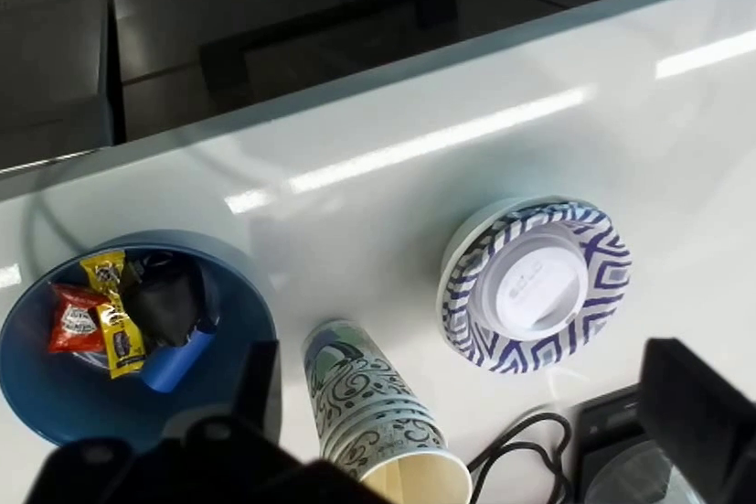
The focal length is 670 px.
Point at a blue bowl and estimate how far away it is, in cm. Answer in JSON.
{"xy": [71, 403], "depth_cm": 47.4}
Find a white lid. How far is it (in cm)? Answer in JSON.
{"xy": [535, 280], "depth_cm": 50.1}
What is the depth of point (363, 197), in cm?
49.9
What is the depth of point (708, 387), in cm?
13.1
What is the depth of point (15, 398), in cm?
42.7
